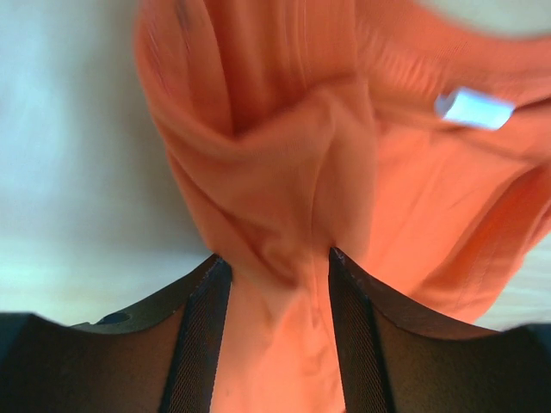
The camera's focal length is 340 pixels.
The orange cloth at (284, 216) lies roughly 18 mm from the fingertips.
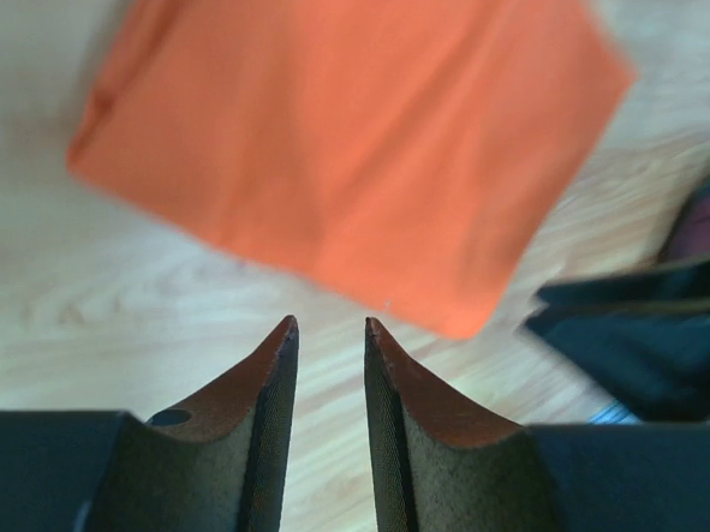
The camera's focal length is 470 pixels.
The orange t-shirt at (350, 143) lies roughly 78 mm from the fingertips.
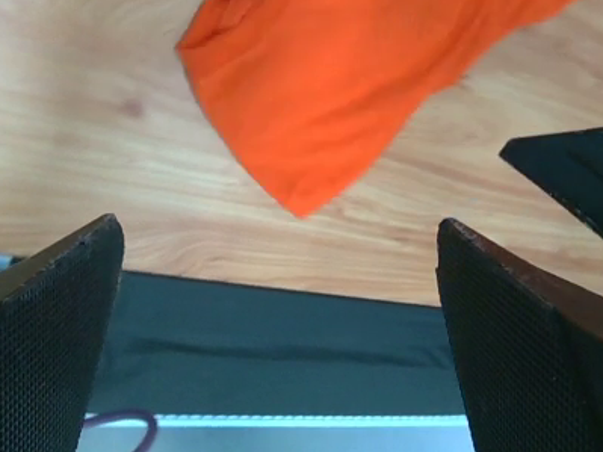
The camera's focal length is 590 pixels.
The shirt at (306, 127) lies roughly 281 mm from the fingertips.
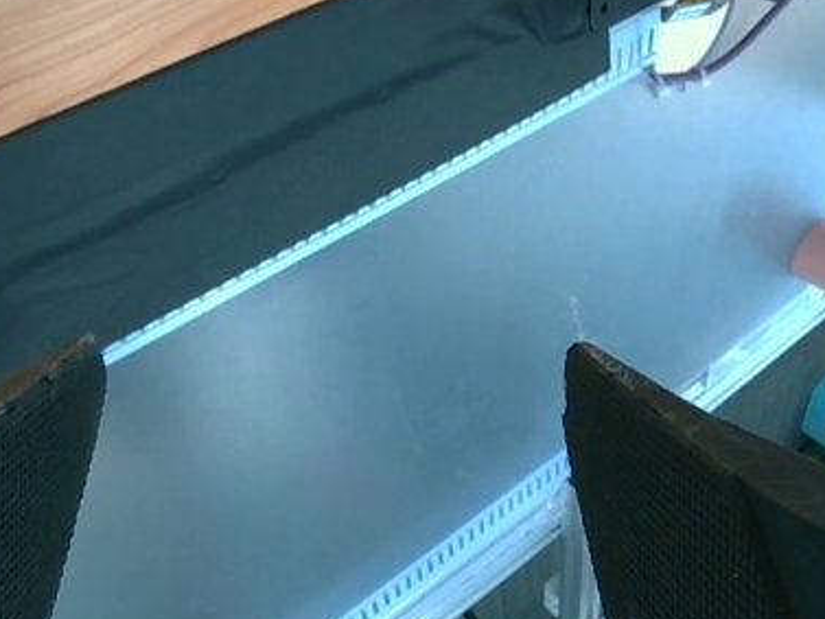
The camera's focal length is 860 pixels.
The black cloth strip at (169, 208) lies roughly 262 mm from the fingertips.
